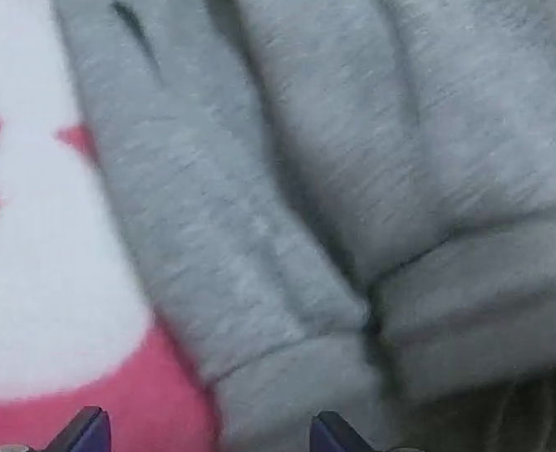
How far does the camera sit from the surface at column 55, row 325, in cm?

About 17.6 centimeters from the camera.

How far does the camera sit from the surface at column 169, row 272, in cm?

About 19.4 centimeters from the camera.

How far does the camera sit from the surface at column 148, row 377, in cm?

About 18.4 centimeters from the camera.

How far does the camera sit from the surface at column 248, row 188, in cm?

About 20.8 centimeters from the camera.

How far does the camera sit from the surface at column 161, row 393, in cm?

About 18.3 centimeters from the camera.

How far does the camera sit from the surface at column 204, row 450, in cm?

About 18.1 centimeters from the camera.

